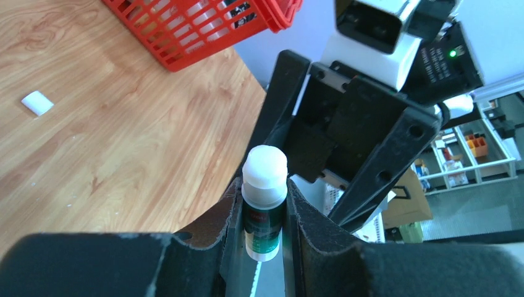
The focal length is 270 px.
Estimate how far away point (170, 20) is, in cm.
40.2
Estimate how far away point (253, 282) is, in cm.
49.6
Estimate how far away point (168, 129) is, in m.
0.448
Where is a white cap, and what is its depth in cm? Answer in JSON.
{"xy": [265, 170], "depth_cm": 10.0}
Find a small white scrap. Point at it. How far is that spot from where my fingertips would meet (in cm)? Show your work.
Where the fingertips would meet: pixel (264, 182), depth ~ 14.9 cm
Small white scrap: pixel (38, 102), depth ~ 29.0 cm
Forward = object depth - fingertip depth = 29.0 - 14.9 = 14.1 cm
Right of the fingertips ~ -25.0 cm
Down from the fingertips ~ -7.1 cm
Straight-line distance = sqrt(forward**2 + right**2 + down**2) = sqrt(14.1**2 + (-25.0)**2 + (-7.1)**2) = 29.6 cm
